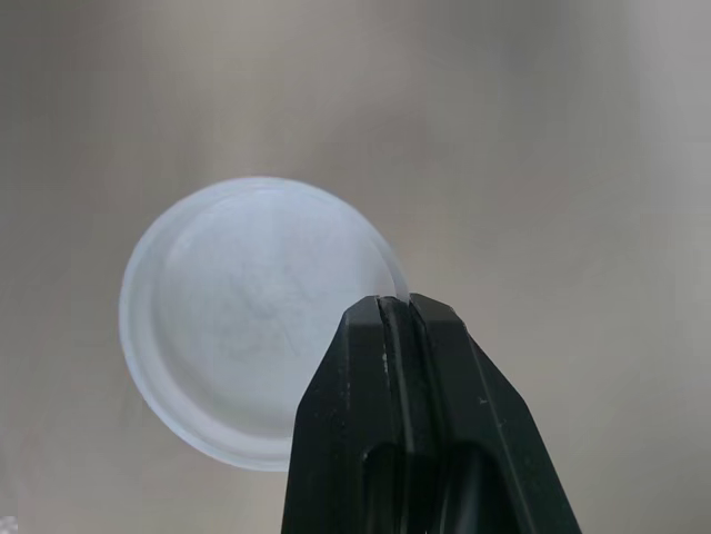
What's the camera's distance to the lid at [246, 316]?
0.109m.
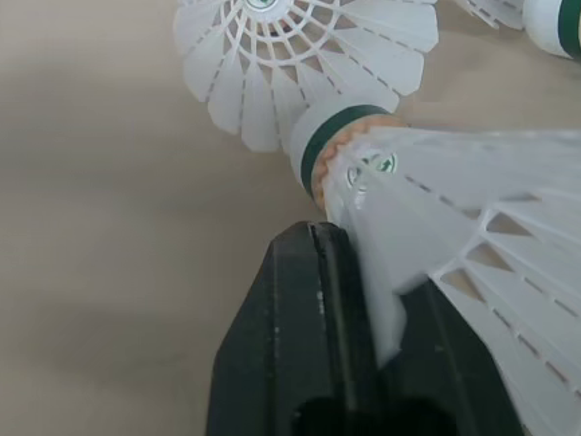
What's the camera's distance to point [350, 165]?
0.101m.
